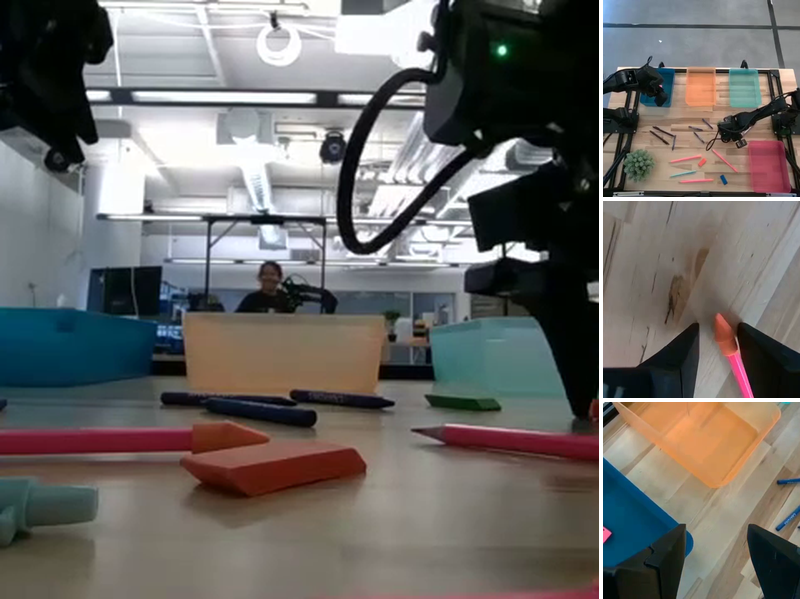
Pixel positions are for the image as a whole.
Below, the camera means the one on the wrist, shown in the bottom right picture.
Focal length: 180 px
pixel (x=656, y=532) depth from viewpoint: 30.5 cm
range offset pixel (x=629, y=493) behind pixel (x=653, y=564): 25.1 cm
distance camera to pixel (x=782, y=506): 34.8 cm
